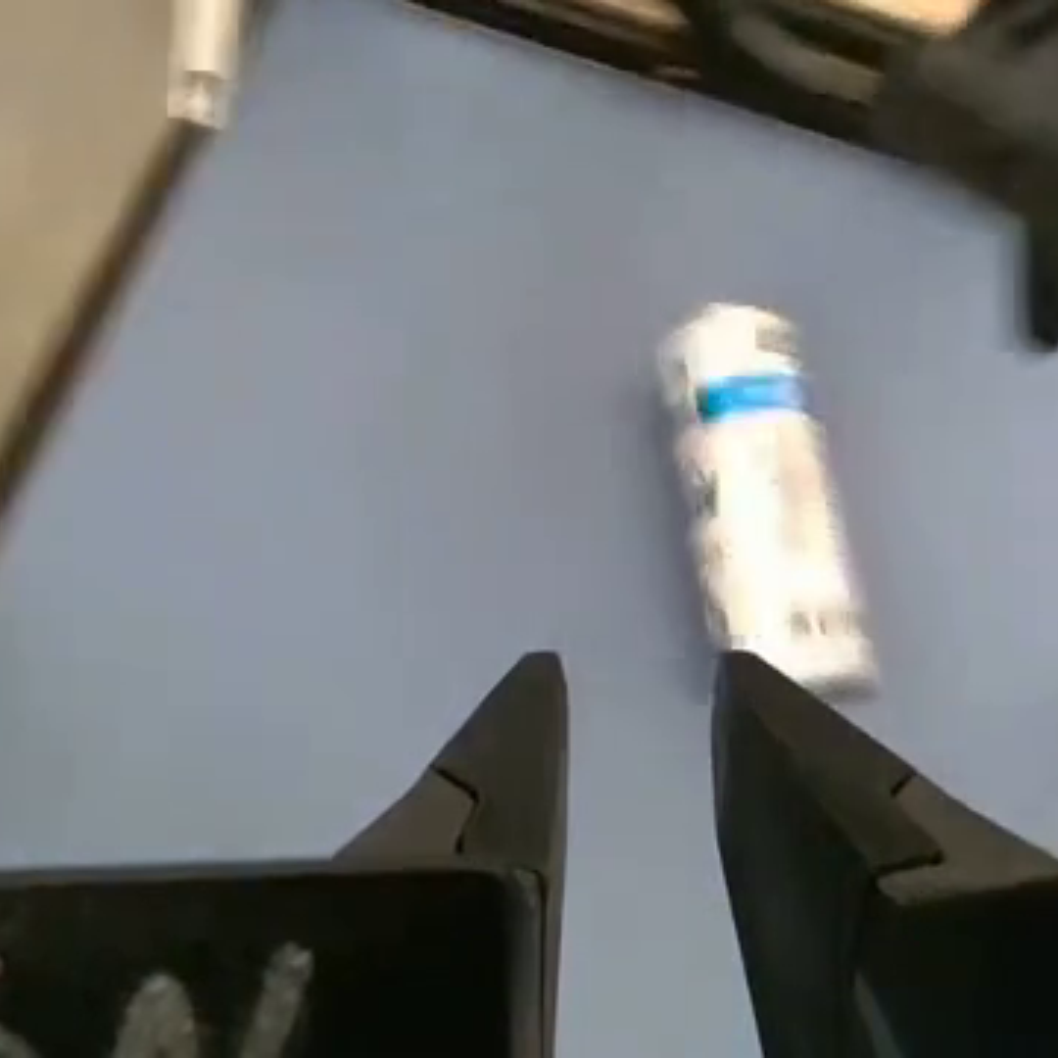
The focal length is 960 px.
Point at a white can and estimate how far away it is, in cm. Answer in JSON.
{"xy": [750, 439], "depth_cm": 37.7}
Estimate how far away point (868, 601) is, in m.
0.412
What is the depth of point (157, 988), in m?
0.037
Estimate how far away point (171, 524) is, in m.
0.380
